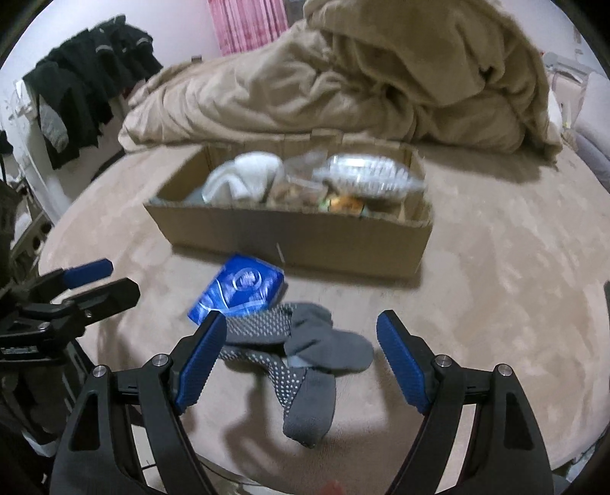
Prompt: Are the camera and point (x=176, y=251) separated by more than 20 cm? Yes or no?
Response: yes

